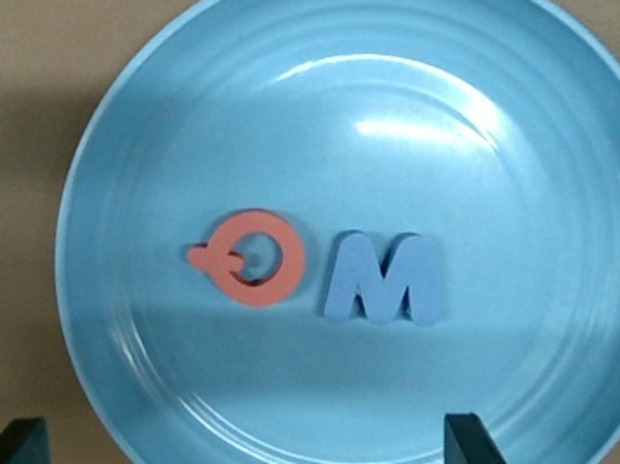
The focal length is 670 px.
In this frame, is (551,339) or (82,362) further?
(551,339)

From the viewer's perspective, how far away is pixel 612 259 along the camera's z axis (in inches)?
9.13

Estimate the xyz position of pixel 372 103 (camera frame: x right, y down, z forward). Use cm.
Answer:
(2.1, -4.4, 22.5)

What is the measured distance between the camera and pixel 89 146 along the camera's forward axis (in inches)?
7.94

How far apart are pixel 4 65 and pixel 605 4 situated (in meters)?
0.206

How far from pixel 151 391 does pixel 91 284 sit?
0.142 ft

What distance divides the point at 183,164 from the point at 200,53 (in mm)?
38

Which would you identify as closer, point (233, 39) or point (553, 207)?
point (233, 39)

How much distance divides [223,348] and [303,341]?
2.8cm

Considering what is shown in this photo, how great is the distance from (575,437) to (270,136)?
0.145 meters

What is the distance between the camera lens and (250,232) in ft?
0.738

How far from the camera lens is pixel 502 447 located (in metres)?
0.243

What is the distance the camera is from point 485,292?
239 mm

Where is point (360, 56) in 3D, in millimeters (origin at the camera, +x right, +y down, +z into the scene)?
(17, -58, 221)

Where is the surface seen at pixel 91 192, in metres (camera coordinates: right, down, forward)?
(-0.069, -0.013, 0.209)

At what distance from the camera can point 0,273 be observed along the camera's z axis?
23.4 cm

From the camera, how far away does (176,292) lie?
0.233m

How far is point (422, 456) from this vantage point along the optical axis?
0.809 feet

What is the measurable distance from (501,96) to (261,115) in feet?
0.265

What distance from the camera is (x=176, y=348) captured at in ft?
0.773
